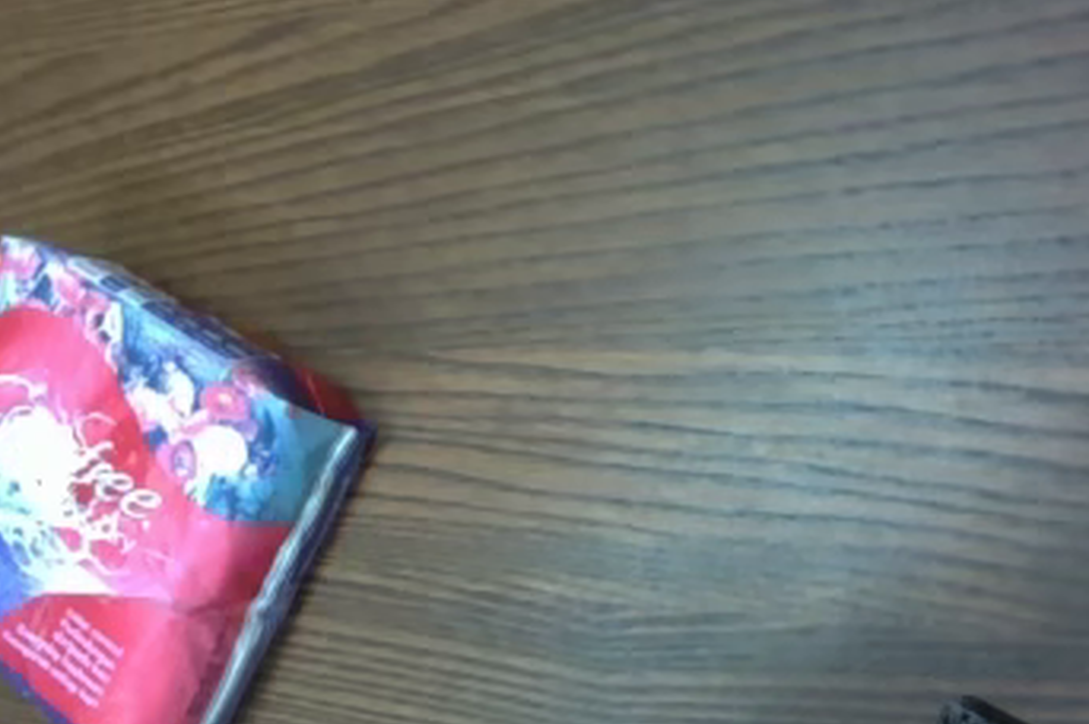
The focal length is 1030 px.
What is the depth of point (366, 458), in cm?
33.1
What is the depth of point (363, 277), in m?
0.341
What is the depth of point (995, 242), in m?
0.269
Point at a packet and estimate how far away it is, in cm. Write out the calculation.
Pixel: (122, 481)
Edge pixels: (7, 678), (203, 318)
Span in the image = √((203 − 7)² + (678 − 318)²) = 410 px
Real span ≈ 12.0 cm
Distance = focal length × real span / span in the image = 1030 × 12.0 / 410 = 30.1 cm
